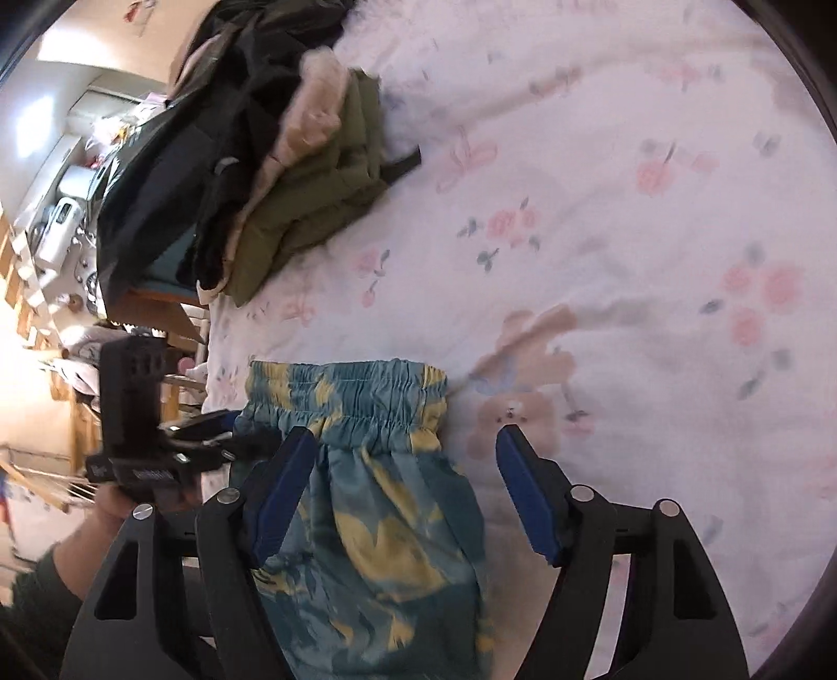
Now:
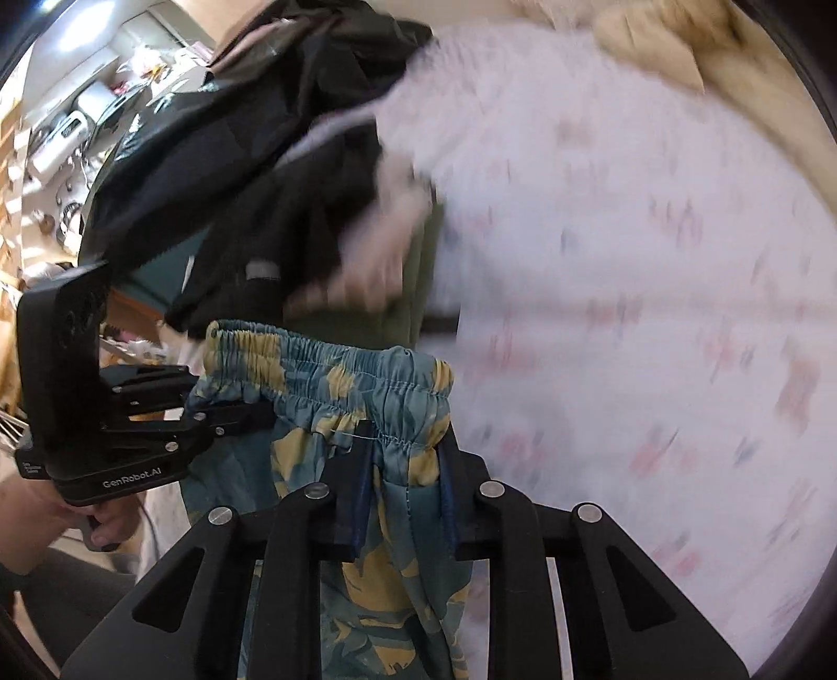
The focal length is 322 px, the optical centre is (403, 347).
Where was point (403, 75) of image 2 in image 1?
[342, 34]
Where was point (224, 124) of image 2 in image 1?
[193, 128]
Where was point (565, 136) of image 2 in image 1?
[477, 3]
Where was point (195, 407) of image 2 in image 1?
moved
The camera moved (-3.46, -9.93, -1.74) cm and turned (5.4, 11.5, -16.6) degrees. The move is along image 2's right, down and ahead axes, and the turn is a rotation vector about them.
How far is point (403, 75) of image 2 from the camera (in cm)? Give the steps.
In image 1: (342, 34)
Lens distortion: too large to triangulate
Depth by eye ~ 56.1 cm
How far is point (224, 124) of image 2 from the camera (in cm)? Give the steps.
In image 1: (193, 128)
Lens distortion: too large to triangulate
Depth by eye ~ 37.0 cm
